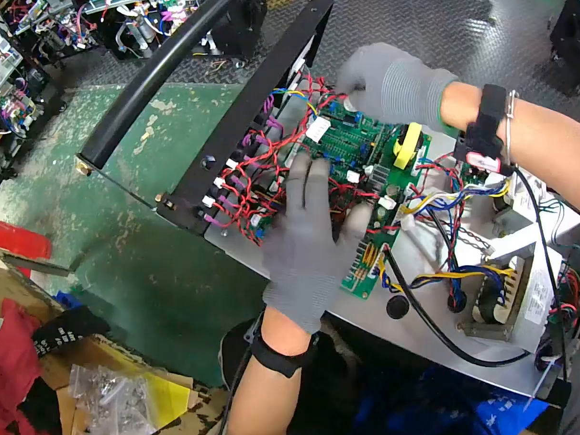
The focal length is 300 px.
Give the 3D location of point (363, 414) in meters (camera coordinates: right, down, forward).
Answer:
(0.135, 0.333, 0.405)

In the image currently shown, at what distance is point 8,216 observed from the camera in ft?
3.100

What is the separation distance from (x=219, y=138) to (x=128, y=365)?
411 millimetres

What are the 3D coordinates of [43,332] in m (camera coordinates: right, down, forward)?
(-0.424, 0.227, 0.359)

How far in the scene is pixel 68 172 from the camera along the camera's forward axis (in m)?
0.958

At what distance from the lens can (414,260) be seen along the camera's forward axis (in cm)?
35.7

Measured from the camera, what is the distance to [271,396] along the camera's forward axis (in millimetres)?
269

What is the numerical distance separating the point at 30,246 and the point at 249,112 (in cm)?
109.8

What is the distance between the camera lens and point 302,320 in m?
0.262

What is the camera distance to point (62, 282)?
2.711 feet

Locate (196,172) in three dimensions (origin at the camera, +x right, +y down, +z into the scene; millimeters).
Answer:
(-70, -34, 212)

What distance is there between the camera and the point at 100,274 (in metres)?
0.815

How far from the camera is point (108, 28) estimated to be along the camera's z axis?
83.9cm

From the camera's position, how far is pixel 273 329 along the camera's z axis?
0.273m
